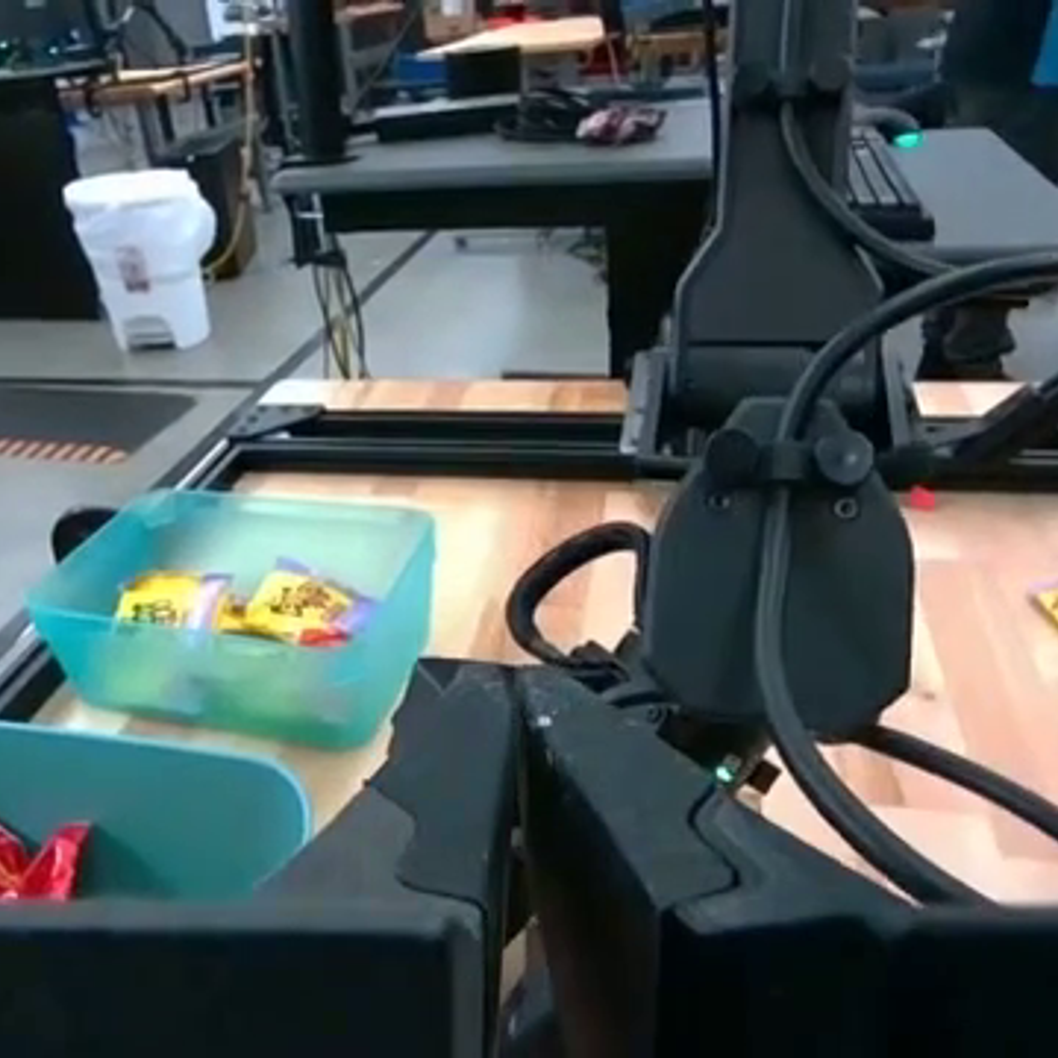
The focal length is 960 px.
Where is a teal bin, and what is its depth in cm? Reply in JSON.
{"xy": [310, 695], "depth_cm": 43.7}
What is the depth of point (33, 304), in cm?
410.1
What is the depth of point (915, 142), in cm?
118.0
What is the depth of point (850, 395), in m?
0.287
